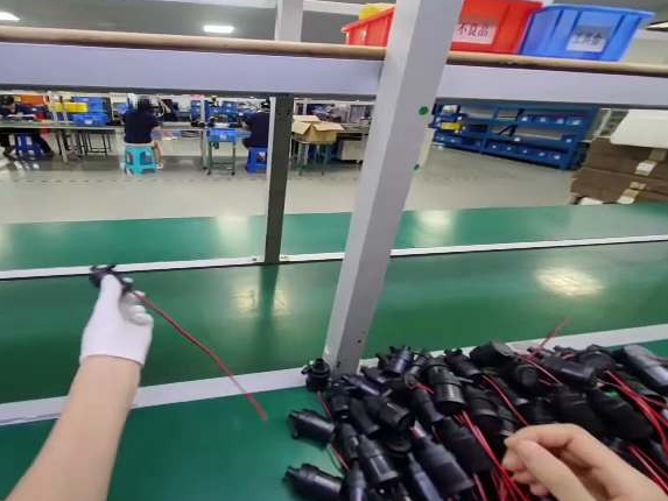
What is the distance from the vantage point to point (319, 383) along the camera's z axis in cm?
57.5

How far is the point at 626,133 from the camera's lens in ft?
9.470

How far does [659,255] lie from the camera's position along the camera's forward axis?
1.693 meters

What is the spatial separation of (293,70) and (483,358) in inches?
21.37

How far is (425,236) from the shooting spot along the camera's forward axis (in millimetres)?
7030

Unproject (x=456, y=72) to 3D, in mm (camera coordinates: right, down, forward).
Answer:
(168, -336, 544)

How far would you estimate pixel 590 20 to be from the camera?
1.390ft

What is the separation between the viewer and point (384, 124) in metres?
0.366

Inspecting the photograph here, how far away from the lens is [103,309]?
1.235ft

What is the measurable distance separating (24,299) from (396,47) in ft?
2.841

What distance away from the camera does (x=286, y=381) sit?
539 mm

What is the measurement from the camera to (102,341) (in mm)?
344

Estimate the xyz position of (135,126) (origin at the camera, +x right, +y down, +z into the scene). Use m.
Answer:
(-2.257, -1.890, 3.736)

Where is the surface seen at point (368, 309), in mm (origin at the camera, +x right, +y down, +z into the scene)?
(41, 102, 517)
